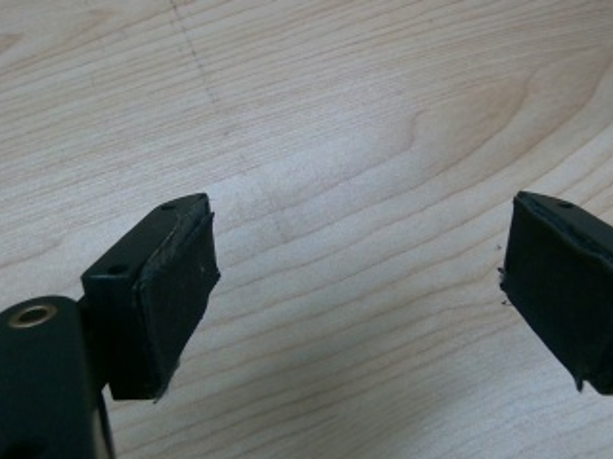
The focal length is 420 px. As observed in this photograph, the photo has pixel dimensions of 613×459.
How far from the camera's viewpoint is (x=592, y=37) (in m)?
0.17

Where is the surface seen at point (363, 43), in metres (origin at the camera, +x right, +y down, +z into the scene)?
(0.023, -0.076, 0.168)

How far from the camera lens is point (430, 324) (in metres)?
0.13

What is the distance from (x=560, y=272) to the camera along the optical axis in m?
0.08

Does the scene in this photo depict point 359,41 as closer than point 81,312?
No

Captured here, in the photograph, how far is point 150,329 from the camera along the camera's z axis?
0.07 m

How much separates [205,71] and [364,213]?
0.08m

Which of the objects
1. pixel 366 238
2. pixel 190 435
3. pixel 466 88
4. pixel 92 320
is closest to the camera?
pixel 92 320

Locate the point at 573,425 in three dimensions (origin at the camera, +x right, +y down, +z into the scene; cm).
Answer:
(7.9, 5.8, 11.7)

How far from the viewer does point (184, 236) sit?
8.9cm

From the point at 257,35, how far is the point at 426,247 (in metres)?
0.11

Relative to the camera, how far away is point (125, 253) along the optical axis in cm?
7.7

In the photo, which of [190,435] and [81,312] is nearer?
[81,312]

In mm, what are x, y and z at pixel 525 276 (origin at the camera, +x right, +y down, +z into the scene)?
(51, 11, 92)

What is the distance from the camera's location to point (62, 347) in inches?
2.51

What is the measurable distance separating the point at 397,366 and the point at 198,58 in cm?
13.6

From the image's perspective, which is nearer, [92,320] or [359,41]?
[92,320]

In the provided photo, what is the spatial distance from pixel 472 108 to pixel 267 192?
3.37 inches

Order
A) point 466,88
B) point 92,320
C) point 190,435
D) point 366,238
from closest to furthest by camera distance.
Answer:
point 92,320 < point 190,435 < point 366,238 < point 466,88

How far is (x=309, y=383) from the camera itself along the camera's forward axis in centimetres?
12.2

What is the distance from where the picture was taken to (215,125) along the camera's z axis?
0.15 metres

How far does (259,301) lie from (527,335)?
0.09 meters

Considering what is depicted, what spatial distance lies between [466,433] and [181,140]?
0.13 meters
